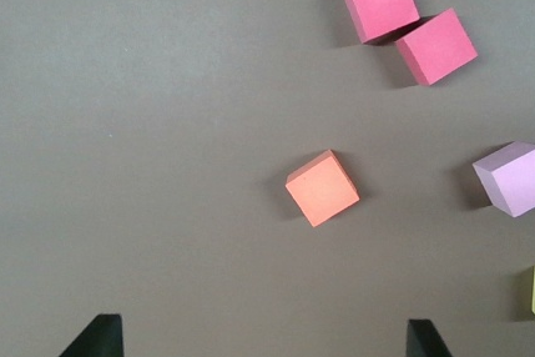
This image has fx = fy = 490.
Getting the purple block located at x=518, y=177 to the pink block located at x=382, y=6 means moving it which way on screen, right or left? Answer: left
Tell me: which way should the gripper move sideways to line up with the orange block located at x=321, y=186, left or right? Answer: right
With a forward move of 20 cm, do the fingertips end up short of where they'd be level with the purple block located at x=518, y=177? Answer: yes
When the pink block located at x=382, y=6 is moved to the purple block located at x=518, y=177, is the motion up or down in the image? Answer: down
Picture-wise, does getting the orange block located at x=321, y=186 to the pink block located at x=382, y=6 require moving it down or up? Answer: up
